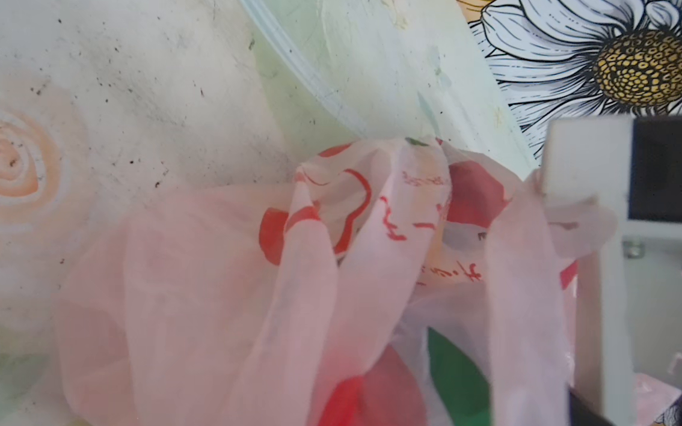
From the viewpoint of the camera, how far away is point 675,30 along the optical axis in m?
0.515

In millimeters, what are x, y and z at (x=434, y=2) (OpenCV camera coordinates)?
(90, -204, 470)

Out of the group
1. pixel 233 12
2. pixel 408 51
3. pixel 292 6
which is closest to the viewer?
pixel 233 12

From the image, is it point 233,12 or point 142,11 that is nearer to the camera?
point 142,11

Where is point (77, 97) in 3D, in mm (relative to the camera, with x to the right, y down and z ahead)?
(-106, -44, 147)

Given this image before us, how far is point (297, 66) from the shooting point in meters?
0.266

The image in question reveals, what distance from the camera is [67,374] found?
12.1 centimetres

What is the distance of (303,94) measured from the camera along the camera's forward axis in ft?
0.874

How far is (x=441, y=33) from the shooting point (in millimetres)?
469

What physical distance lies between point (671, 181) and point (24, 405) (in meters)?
0.203

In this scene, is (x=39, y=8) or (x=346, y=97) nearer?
(x=39, y=8)

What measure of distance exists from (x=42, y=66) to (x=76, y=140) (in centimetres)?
2.9

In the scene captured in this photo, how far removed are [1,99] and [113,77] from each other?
0.152 feet

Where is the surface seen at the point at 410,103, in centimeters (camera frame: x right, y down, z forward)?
(5.5, -8.8, 38.2)

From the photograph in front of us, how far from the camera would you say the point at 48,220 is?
130 millimetres

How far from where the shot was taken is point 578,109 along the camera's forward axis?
599 millimetres

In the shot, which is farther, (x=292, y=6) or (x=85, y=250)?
(x=292, y=6)

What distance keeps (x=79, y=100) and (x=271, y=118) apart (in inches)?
4.32

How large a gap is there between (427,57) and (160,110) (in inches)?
12.30

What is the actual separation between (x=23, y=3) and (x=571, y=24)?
0.544 m

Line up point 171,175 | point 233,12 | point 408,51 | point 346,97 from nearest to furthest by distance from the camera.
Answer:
point 171,175
point 233,12
point 346,97
point 408,51

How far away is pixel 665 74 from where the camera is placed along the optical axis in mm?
549

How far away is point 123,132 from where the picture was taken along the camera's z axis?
0.528ft
